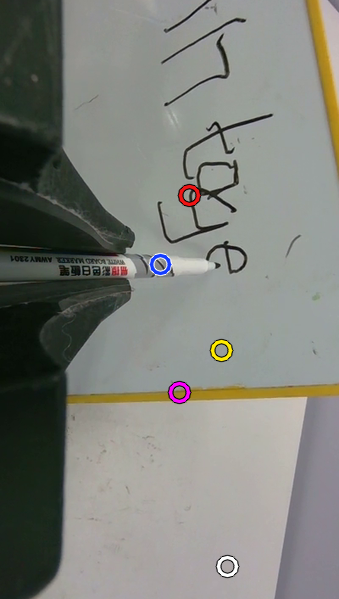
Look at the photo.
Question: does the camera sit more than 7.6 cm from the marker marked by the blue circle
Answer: yes

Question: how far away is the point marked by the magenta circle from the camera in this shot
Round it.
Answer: The depth is 22 cm.

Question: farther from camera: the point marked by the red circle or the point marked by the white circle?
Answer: That would be the point marked by the white circle.

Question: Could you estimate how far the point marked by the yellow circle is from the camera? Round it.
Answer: The camera is 20 cm from the point marked by the yellow circle.

